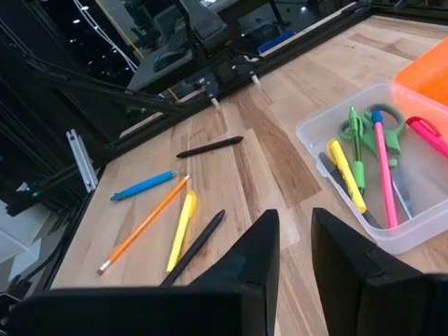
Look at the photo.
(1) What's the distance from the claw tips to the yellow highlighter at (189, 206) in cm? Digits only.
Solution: 32.5
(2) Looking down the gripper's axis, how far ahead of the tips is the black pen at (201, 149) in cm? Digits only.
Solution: 42.0
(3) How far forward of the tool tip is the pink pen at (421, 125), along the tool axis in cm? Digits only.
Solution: 21.6
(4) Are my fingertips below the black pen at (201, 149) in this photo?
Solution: yes
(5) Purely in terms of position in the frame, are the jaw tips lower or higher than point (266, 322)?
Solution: higher
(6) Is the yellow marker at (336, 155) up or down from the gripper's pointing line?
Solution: down
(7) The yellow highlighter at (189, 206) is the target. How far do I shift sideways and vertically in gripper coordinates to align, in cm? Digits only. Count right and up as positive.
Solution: -11.3, -13.8
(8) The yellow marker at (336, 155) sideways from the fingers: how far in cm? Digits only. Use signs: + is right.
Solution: +7.1
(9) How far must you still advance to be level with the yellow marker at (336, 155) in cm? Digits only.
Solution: 22.9
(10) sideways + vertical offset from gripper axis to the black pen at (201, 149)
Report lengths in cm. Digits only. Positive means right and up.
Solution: -12.3, -10.2
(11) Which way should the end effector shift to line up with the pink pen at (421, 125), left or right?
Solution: right
